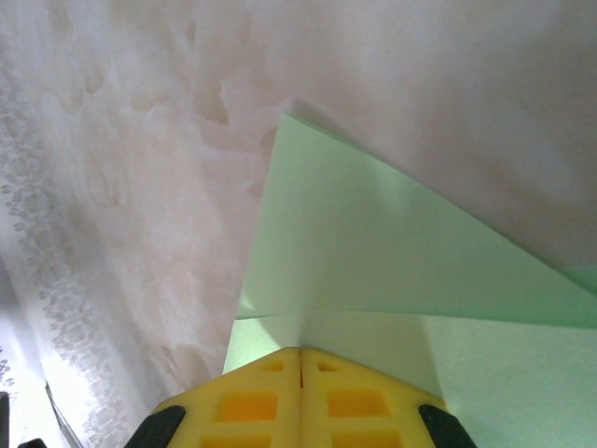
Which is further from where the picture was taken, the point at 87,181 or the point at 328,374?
the point at 87,181

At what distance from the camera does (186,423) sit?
0.059 m

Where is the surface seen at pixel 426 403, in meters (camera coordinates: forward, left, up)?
(0.064, -0.023, -0.031)

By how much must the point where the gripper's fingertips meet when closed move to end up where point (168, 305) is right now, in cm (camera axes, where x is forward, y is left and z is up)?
(5.3, 5.3, 0.4)

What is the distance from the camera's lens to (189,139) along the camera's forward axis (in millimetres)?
101

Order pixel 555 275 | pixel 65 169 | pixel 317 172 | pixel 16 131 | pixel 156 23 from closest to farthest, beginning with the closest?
pixel 555 275 < pixel 317 172 < pixel 156 23 < pixel 65 169 < pixel 16 131

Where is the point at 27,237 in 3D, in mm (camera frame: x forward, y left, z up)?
(324, 242, -8)

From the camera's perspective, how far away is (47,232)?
262 millimetres

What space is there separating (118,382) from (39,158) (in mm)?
151

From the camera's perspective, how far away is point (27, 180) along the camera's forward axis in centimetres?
25.8

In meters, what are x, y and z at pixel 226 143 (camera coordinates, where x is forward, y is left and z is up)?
(0.091, 0.018, 0.021)

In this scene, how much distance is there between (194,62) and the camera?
9.0 cm

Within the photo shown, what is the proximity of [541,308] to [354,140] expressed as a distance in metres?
0.039

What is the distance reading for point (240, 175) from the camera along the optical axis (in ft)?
0.298

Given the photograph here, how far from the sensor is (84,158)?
16.4 centimetres

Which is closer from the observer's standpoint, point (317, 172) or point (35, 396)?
point (317, 172)

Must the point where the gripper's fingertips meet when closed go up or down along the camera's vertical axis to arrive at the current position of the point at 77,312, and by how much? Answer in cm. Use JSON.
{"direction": "down", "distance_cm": 2.6}

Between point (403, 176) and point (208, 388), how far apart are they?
0.174 ft

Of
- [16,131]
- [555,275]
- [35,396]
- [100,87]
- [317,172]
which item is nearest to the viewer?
[555,275]

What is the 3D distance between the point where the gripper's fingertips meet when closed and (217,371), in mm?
52

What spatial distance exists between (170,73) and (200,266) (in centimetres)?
5.8

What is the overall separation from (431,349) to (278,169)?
0.154 ft

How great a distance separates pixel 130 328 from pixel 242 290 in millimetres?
119

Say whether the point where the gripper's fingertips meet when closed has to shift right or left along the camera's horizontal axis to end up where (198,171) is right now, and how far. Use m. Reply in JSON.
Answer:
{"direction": "left", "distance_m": 0.029}

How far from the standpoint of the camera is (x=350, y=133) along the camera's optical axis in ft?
0.216

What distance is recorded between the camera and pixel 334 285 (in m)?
0.078

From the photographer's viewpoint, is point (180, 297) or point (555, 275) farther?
point (180, 297)
